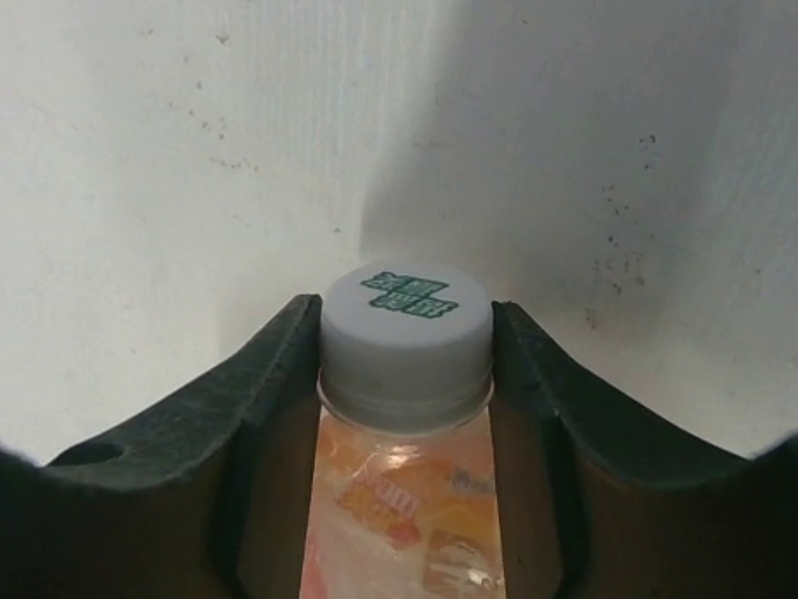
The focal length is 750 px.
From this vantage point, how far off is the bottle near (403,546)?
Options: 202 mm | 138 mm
138 mm
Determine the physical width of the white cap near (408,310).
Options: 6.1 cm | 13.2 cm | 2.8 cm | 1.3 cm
2.8 cm
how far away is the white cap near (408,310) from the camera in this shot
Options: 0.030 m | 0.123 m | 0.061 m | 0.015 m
0.123 m
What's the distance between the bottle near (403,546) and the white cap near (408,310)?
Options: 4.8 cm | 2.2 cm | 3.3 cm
4.8 cm
